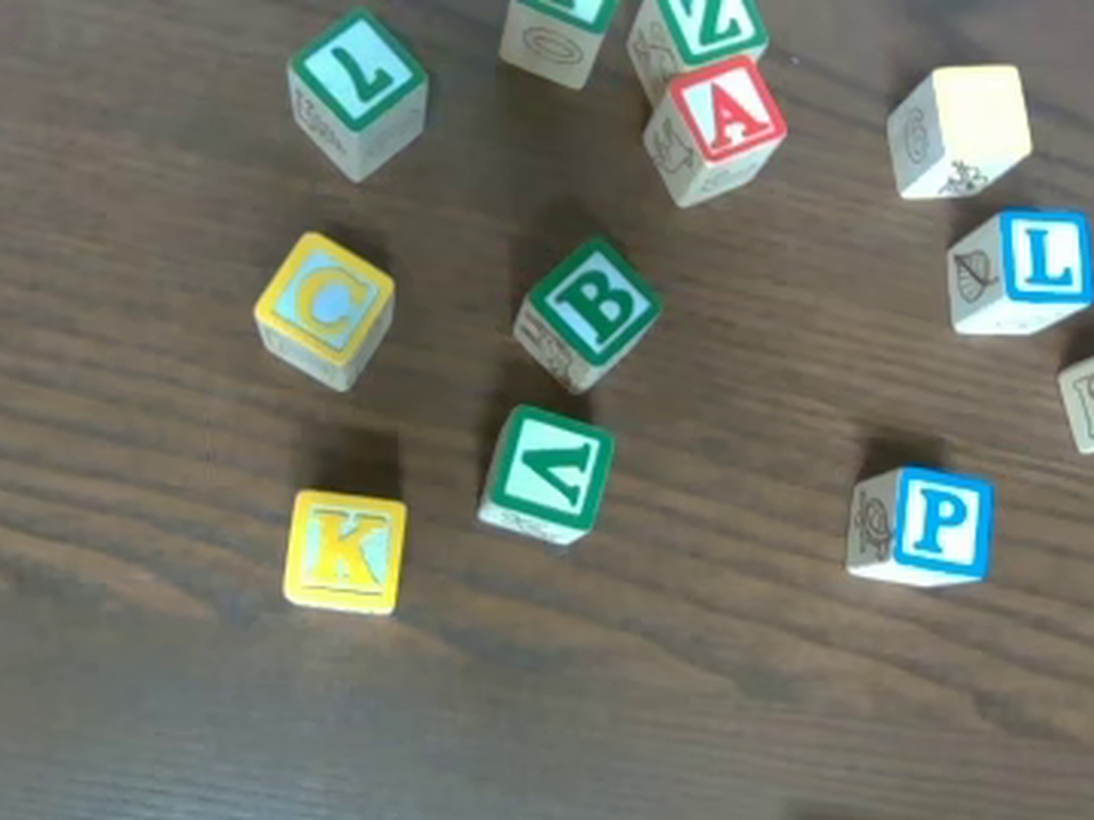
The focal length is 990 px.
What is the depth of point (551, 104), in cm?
32.3
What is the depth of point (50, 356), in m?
0.293
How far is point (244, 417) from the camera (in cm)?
29.8
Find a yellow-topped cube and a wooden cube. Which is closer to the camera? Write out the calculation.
Yellow-topped cube: at (323, 314), depth: about 27.5 cm
Wooden cube: at (958, 123), depth: about 30.8 cm
Comparison: 27.5 < 30.8
Closer: yellow-topped cube
